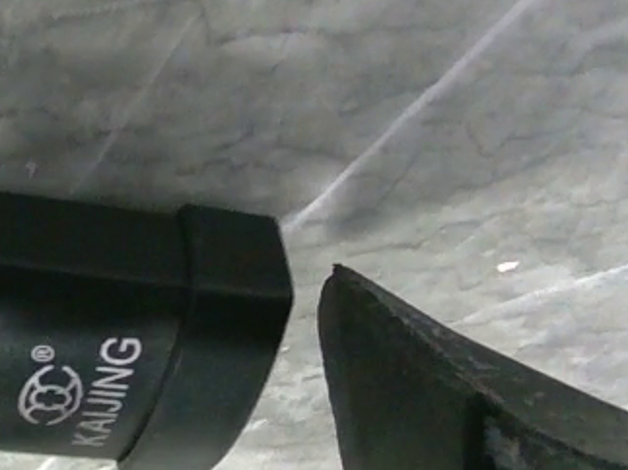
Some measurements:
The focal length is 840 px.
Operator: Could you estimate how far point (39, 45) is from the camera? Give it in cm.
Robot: 11.5 centimetres.
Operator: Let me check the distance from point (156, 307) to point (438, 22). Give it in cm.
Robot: 6.1 centimetres.
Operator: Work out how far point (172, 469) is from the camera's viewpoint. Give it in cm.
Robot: 15.3 centimetres.
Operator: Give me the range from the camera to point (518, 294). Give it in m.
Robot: 0.192 metres.
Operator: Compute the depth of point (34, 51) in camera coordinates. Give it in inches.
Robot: 4.6 inches.
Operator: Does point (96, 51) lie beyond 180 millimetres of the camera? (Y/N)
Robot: N.
